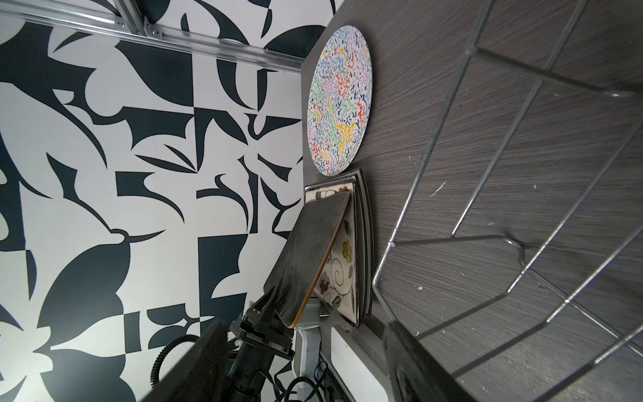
The distance between the lens and the surface at (43, 330) is fifty centimetres.
Between the surface at (342, 269) and the surface at (245, 72), the greater distance from the camera belongs to the surface at (245, 72).
The surface at (342, 269) and the surface at (408, 95) sit about twenty-seven centimetres from each other.
The surface at (150, 185) lies at a distance from the surface at (245, 72) of about thirty-nine centimetres.
A string stretched from the surface at (200, 83) to the surface at (43, 330) would measure sixty-five centimetres.
